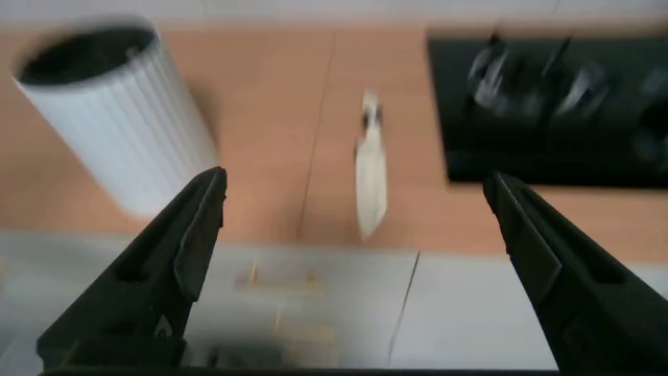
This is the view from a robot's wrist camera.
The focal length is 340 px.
Any idea how far the point at x=235, y=87 is from the knife seen at x=367, y=166? (in metres) No need to be exact. Looks like 0.32 m.
I'd like the distance from the camera to the point at x=27, y=158. (in metres) No need to be exact. 0.55 m.
In terms of depth, which comes first from the camera: the knife seen at x=367, y=166 or the holder seen at x=115, y=115? Pretty sure it's the holder.
